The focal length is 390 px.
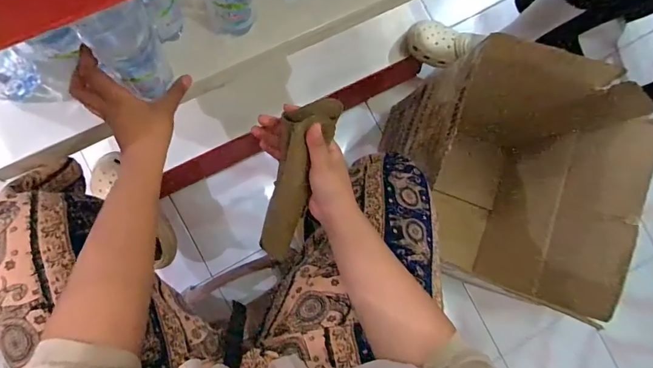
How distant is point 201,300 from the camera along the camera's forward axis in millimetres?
867

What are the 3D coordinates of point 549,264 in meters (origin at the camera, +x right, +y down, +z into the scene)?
(0.491, 0.180, 0.919)

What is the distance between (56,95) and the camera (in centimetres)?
47.5

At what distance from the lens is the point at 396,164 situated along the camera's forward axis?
1.883 ft

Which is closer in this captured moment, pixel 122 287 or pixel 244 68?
pixel 122 287

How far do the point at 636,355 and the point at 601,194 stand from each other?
0.706m

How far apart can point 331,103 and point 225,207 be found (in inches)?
25.94

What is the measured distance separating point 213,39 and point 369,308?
41.2 centimetres

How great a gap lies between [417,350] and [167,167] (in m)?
0.636

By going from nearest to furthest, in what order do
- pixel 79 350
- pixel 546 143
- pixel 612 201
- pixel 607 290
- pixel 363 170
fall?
pixel 79 350 < pixel 363 170 < pixel 607 290 < pixel 612 201 < pixel 546 143

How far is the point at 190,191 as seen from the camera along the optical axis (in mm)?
975

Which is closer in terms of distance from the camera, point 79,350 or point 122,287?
point 79,350

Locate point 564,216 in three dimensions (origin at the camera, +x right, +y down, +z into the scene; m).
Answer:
(0.523, 0.073, 0.921)

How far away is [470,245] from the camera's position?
1.216 m

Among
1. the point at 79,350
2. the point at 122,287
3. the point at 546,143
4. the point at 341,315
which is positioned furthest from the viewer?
the point at 546,143

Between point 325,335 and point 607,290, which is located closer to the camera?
point 325,335

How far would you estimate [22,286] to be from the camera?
1.154 feet

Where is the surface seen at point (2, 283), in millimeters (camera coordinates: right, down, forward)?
(-318, 97, 351)

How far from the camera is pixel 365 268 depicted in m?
0.451

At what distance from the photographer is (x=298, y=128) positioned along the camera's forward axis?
0.430m

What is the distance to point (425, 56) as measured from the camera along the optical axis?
1000mm

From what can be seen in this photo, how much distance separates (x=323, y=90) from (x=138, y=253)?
75.7 cm

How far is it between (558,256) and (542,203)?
139 mm
